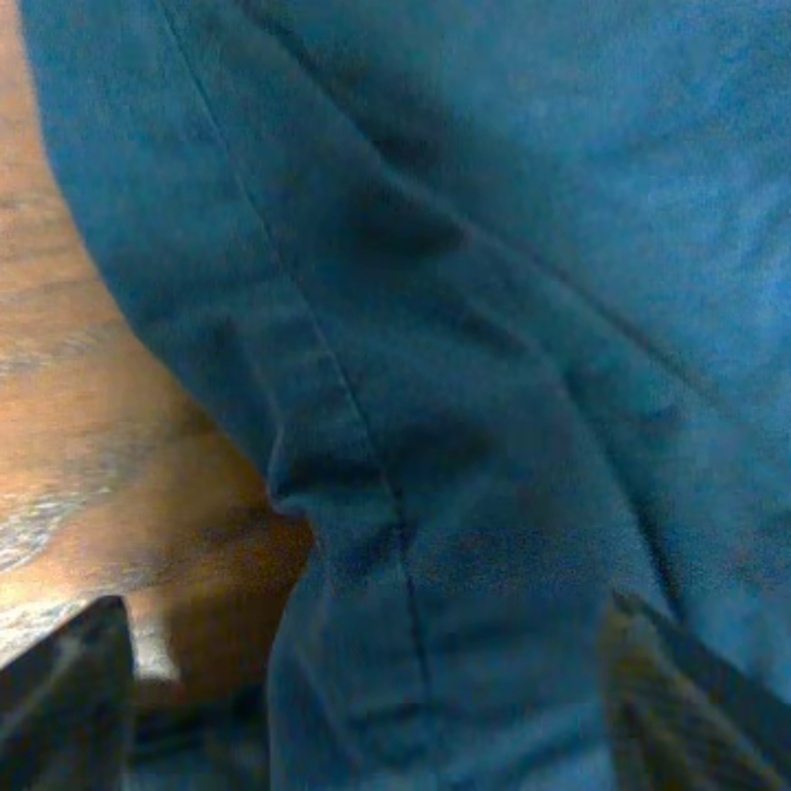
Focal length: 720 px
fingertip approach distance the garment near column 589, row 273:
10 cm.
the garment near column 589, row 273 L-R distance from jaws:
Right by 6 cm.
